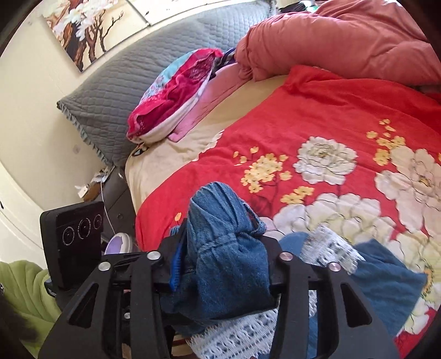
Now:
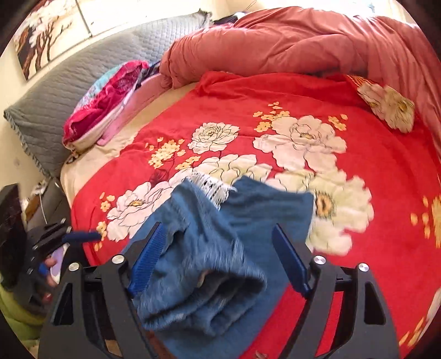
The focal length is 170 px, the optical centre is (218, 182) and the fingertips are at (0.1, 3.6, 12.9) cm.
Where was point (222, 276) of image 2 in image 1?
out of view
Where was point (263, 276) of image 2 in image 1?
out of view
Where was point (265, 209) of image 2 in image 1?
[387, 289]
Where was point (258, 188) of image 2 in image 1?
[385, 261]
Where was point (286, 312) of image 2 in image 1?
out of view
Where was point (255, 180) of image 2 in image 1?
[381, 245]
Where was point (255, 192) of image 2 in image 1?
[382, 267]
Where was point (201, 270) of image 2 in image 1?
out of view
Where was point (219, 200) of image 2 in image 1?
[346, 272]
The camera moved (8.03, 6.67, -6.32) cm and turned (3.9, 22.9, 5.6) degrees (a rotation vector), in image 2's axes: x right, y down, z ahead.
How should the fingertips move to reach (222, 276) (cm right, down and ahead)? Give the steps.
Same point in image 1: out of view, so can't triangulate
Estimated depth ≈ 12.2 cm
Right of the camera ≈ 0.3 cm
Down from the camera ≈ 7.6 cm
Offset = (right, down, depth) - fingertips = (0.3, 7.6, 12.2) - (0.1, 3.6, 12.9) = (0.2, 4.0, -0.7) cm
Between the fingers? no
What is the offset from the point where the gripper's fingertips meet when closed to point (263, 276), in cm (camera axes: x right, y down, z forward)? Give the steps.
Same point in image 1: out of view, so can't triangulate
Estimated depth ≈ 12.7 cm
Right of the camera ≈ 3.8 cm
Down from the camera ≈ 8.1 cm
Offset = (right, down, depth) - fingertips = (3.8, 8.1, 12.7) - (0.1, 3.6, 12.9) = (3.7, 4.5, -0.2) cm
Between the fingers? no
